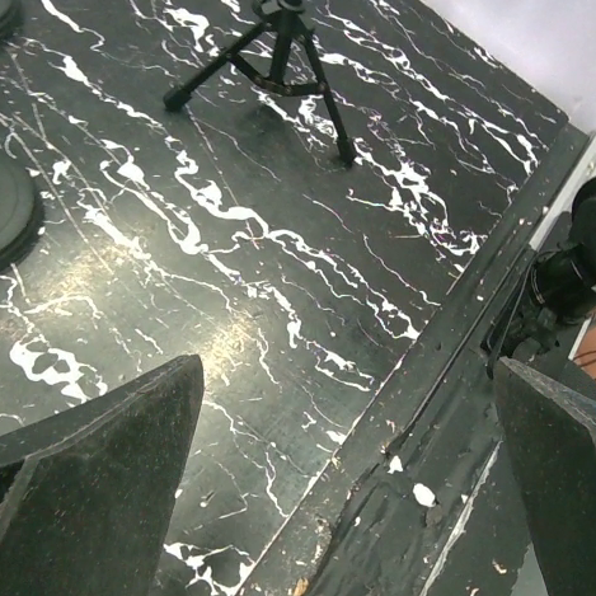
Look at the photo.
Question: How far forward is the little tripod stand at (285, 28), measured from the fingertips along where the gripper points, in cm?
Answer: 33.0

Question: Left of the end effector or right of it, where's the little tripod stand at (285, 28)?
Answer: left

